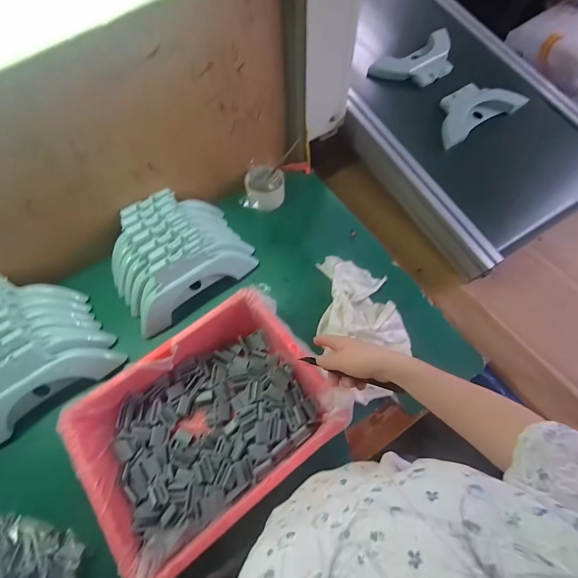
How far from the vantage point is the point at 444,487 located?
10.22 inches

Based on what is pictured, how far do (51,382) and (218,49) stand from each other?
23.33 inches

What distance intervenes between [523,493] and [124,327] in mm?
631

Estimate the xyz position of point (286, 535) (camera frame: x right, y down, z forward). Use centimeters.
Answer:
(-0.2, 22.2, 28.4)

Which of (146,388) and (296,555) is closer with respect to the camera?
(296,555)

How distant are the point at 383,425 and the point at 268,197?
1.642 feet

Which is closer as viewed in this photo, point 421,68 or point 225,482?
point 225,482

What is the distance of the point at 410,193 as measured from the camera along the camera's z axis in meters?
0.715

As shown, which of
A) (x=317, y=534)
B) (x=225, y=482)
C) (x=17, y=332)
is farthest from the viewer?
(x=17, y=332)

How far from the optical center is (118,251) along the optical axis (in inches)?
24.29

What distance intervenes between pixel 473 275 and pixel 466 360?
0.622ft

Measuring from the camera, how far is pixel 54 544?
454 millimetres

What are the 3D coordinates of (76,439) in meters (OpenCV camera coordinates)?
(-0.302, 0.214, 0.449)

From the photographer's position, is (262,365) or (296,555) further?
(262,365)

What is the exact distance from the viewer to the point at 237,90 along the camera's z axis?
1.728 ft

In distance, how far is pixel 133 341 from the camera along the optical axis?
61.2 centimetres

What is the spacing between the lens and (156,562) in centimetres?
39.2

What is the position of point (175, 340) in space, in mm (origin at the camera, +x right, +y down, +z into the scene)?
(-182, 82, 508)

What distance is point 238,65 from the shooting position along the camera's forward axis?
19.42 inches

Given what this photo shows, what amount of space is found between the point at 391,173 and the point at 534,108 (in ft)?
1.570

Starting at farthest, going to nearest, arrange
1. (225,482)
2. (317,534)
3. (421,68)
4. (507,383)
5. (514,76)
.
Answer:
(514,76) → (421,68) → (507,383) → (225,482) → (317,534)

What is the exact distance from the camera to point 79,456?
0.442 meters

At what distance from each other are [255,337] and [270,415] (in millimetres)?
137
